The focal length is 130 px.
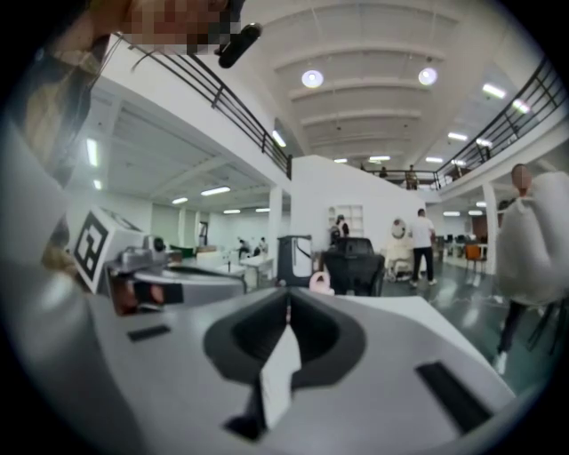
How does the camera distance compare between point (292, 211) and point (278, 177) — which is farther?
point (292, 211)

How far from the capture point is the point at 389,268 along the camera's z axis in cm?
265.4

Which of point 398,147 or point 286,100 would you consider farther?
point 398,147

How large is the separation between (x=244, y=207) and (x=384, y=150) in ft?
24.023

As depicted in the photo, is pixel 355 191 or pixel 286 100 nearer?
pixel 355 191

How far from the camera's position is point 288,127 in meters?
4.188

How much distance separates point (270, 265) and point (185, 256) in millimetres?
4703

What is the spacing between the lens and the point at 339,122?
462.0 centimetres

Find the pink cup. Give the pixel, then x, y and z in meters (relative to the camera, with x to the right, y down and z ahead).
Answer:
[318, 282], at (0.119, 0.224, 0.483)

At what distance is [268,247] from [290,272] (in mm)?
913

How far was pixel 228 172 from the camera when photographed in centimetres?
305.4

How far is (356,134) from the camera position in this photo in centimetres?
506.5

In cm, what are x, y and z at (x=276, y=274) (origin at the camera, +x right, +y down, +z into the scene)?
(-28.3, 120.8, 309.4)

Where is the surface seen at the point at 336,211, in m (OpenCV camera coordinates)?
(1.273, -0.317, 3.372)

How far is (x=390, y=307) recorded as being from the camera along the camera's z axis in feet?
1.610

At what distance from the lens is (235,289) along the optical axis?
0.355ft

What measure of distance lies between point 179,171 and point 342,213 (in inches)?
169.48

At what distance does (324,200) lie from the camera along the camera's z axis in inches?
140.98
